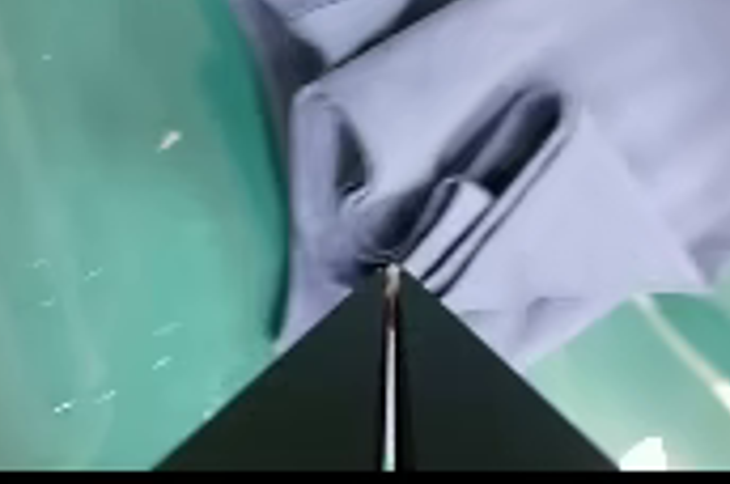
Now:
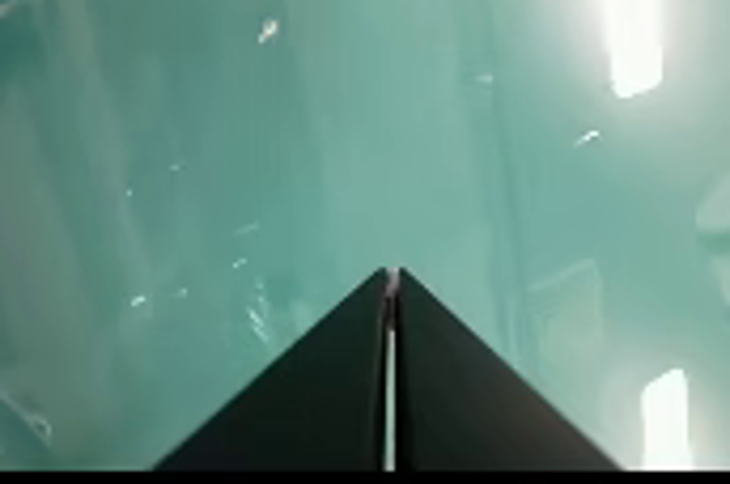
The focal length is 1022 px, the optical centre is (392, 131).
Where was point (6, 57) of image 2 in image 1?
out of view
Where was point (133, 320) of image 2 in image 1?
[56, 428]
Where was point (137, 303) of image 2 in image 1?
[61, 409]
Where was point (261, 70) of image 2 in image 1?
[167, 176]
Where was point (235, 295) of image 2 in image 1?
[156, 395]
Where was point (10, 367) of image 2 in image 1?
out of view
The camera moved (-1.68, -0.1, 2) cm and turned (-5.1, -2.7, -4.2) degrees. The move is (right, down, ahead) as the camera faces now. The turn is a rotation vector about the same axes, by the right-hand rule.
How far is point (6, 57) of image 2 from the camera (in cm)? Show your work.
In image 1: out of view, so can't triangulate
Depth ≈ 27.4 cm
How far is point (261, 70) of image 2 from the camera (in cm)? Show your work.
In image 1: (167, 176)
Lens distortion: small
Corrected for the turn = (167, 176) rotated by (5.1, 2.7, 4.2) degrees = (218, 70)
Shift in x = 218 − 261 = -43 px
Pixels from centre = 218 − 392 = -174 px
Depth = (focal length × move right − pixels from centre × move ahead) / shift = (1022 × (-1.68) − (-174) × 2) / (-43) = (-1716.96 − (-348)) / (-43) = -1368.96 / (-43) = 31.8 cm
